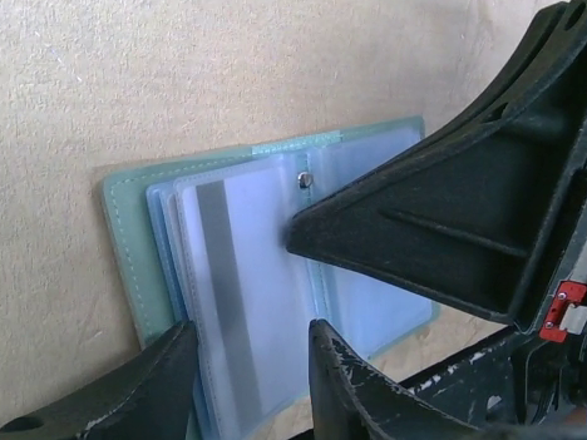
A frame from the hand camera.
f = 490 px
Find the distance between the point at (147,424) and the camera. Tell me briefly.
Answer: The point at (147,424) is at a depth of 82 mm.
Find the distance between the point at (1,296) and the camera. Tell me briefly.
Answer: The point at (1,296) is at a depth of 126 mm.
Find the distance between the point at (60,277) and the camera. Tell me briefly.
Answer: The point at (60,277) is at a depth of 136 mm.
Find the distance between the point at (272,119) and the camera. Tell me briefly.
Answer: The point at (272,119) is at a depth of 185 mm.
Find the distance between the point at (207,0) and the camera. Tell me briefly.
Answer: The point at (207,0) is at a depth of 165 mm.
